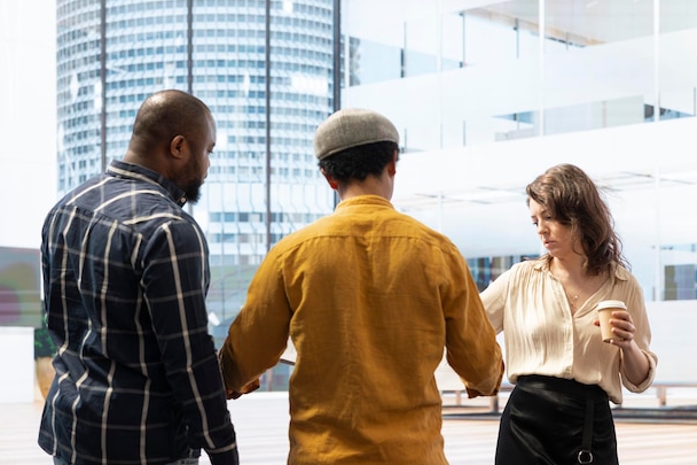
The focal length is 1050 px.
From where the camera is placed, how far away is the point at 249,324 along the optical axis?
1.81m

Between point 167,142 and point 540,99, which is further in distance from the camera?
point 540,99

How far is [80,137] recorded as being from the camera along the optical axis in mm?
13522

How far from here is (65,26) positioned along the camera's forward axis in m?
13.7

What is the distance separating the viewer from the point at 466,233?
11.9 meters

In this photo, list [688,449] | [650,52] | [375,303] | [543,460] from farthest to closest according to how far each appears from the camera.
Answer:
[650,52]
[688,449]
[543,460]
[375,303]

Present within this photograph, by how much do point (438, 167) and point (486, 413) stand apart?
3.34 metres

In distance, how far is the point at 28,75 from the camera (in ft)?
39.7

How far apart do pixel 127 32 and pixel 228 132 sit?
6.05 feet

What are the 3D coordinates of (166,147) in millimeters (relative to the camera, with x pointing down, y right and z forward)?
(-157, -335, 1931)

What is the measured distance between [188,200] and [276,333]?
338 mm

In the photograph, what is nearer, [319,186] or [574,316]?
[574,316]

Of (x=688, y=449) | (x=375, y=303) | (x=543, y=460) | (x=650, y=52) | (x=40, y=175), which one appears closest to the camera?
(x=375, y=303)

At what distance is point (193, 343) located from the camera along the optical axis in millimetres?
1787

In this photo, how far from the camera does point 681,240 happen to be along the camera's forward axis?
398 inches

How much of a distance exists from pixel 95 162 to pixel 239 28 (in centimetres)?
253

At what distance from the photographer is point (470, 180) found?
1175cm

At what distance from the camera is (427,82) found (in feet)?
40.1

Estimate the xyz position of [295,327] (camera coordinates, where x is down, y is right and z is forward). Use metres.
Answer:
(0.16, -0.09, 1.78)

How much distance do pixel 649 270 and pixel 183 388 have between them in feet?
30.0

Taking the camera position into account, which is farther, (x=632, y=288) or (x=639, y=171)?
(x=639, y=171)

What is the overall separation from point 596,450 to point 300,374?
919 millimetres

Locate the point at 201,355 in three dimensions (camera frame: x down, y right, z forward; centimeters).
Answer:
(21, -25, 179)
